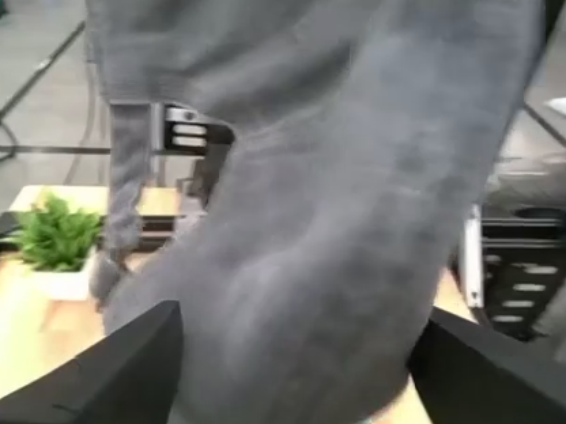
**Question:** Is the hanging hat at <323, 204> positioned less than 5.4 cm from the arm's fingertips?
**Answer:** yes

